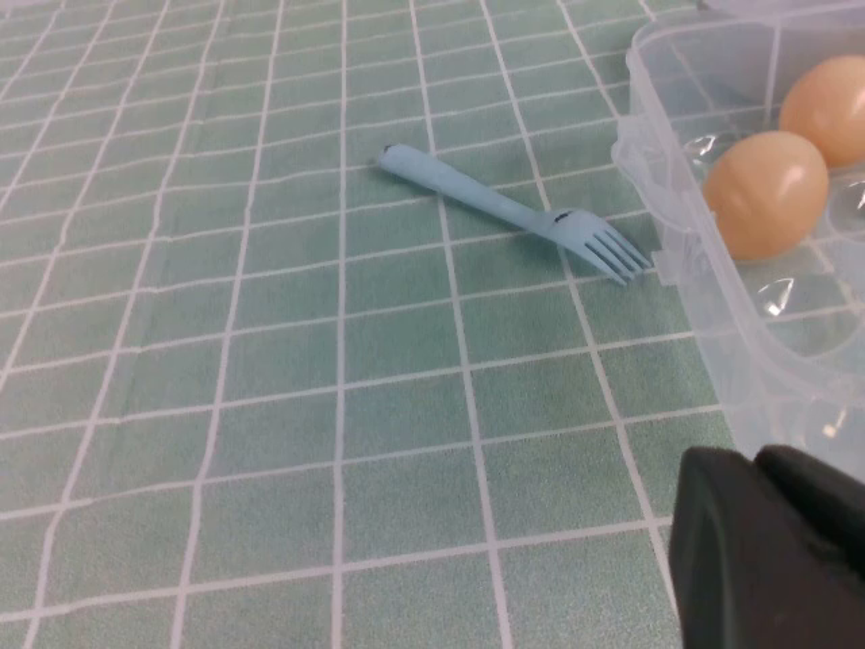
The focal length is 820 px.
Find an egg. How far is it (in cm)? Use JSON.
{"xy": [767, 185], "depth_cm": 30.5}
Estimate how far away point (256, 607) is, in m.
0.254
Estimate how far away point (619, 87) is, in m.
0.458
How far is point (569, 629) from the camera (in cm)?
23.1
